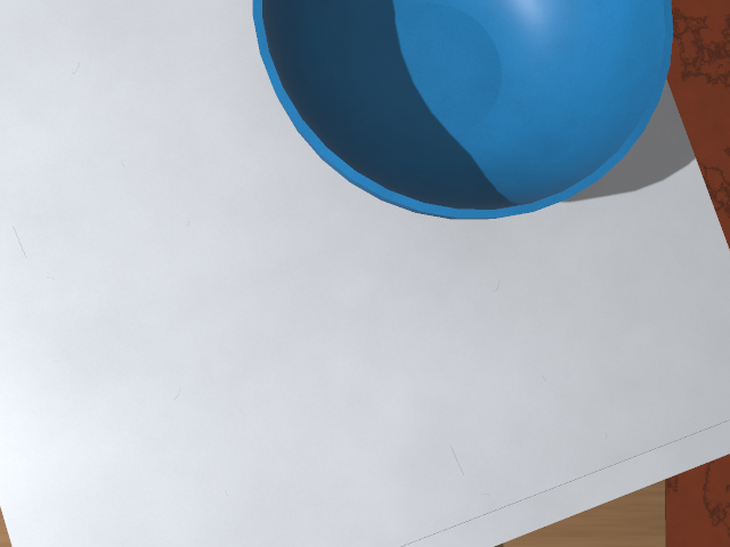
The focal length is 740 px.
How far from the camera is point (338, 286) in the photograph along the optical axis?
0.962 ft

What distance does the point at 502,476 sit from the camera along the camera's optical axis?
0.962 feet

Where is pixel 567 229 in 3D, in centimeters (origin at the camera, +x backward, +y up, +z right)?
(-30.8, 1.8, 8.4)

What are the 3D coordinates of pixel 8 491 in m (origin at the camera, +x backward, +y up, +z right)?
(-0.269, -0.080, -0.130)

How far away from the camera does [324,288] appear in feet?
0.959

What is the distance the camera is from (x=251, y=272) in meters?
0.289

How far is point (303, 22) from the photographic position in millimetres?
281

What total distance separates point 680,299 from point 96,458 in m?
0.242

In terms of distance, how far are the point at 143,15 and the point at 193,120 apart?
0.047 m

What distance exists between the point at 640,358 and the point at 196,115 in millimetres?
206

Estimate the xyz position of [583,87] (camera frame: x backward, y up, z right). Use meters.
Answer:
(-0.290, 0.073, 0.086)

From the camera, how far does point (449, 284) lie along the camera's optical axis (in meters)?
0.299

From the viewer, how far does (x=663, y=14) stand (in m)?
0.259

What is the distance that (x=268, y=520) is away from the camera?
28.0 cm

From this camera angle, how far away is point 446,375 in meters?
0.295

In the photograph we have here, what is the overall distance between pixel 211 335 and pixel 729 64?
1699 mm
